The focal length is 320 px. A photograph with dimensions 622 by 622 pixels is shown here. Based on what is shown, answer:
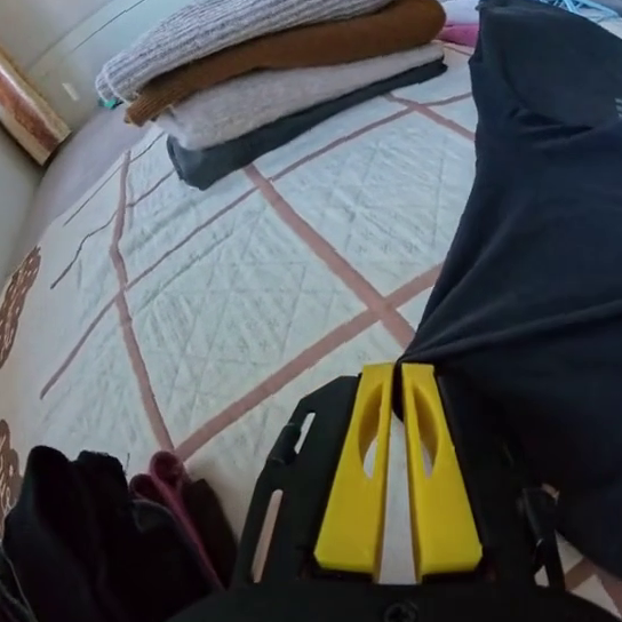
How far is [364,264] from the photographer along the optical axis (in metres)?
0.26

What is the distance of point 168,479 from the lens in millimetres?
209

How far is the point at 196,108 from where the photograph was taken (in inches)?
12.60

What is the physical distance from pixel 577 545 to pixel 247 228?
0.38 metres

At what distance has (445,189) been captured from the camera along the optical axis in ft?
0.89

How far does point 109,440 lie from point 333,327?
25.4cm

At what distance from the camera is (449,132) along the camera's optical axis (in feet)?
1.02

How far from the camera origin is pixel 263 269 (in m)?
0.30

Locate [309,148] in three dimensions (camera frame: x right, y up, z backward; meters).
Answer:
(-0.010, 0.198, -0.375)

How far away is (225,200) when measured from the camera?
0.38 metres

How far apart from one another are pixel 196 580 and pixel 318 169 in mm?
377

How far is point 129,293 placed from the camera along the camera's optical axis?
0.37m

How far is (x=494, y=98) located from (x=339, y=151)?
19.2 centimetres

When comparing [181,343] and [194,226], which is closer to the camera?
[181,343]

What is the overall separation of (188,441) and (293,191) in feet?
0.86

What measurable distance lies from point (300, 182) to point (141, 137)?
616 mm

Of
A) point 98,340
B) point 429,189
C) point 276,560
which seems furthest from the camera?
point 98,340

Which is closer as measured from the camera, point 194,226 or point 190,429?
point 190,429

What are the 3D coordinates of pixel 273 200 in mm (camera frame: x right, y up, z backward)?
(-43, 118, -343)

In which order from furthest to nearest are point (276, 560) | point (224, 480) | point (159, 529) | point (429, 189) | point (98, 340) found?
point (98, 340) → point (429, 189) → point (224, 480) → point (159, 529) → point (276, 560)

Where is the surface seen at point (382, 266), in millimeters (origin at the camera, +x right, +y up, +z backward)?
(55, 36, -251)

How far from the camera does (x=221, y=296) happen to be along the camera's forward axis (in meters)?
0.30

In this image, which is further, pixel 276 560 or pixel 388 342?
pixel 388 342
